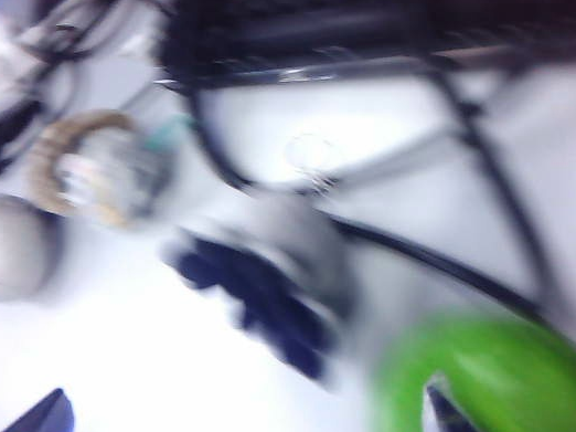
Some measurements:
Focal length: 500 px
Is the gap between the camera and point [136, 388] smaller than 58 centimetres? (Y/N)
Y
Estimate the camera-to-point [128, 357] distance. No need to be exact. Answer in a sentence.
The depth is 29 centimetres.
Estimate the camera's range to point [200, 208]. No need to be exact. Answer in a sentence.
It's 30 centimetres away.
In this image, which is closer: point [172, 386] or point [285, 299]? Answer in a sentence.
It's point [285, 299].
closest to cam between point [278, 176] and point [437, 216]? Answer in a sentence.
Point [437, 216] is closer.
